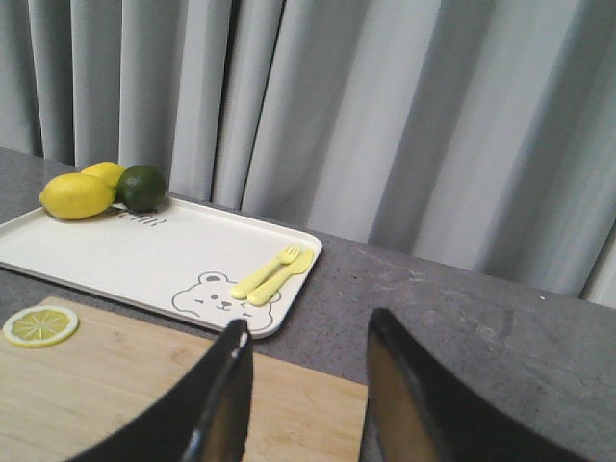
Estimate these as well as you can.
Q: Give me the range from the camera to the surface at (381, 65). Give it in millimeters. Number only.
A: 683
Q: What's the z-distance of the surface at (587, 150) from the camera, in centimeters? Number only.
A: 67.3
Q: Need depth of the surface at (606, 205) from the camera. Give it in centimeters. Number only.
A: 66.3
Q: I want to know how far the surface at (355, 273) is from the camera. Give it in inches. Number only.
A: 26.0
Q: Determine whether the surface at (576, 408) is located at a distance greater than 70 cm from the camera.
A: No.
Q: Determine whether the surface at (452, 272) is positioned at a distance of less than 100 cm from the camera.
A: Yes.
